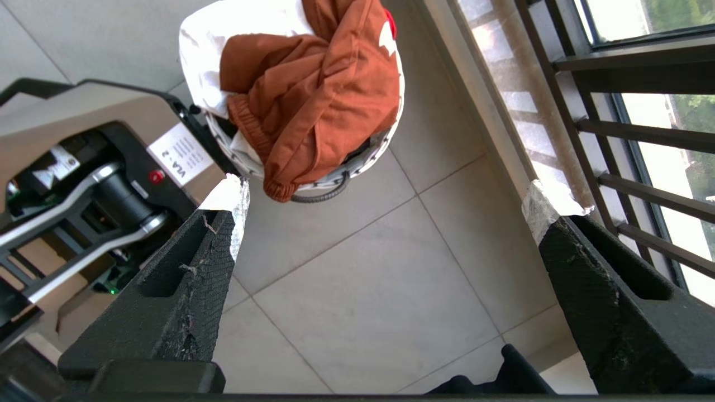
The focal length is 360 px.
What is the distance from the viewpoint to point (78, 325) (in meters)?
0.817

